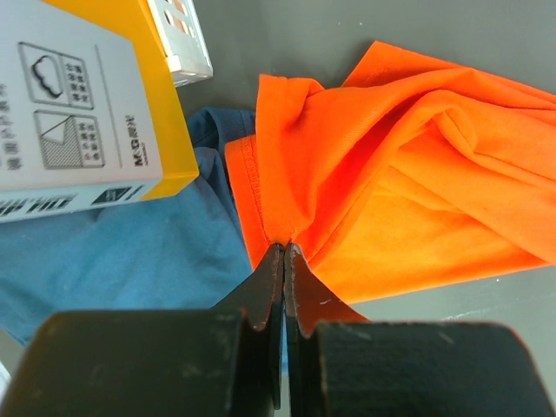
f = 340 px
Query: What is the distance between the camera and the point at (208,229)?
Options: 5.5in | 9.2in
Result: 9.2in
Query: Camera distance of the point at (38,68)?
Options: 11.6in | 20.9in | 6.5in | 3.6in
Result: 3.6in
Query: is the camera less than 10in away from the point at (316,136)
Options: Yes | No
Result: Yes
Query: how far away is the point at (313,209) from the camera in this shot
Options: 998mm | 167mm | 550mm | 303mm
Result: 167mm
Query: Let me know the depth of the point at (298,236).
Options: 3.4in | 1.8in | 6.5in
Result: 6.5in
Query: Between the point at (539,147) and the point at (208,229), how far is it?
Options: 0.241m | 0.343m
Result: 0.241m
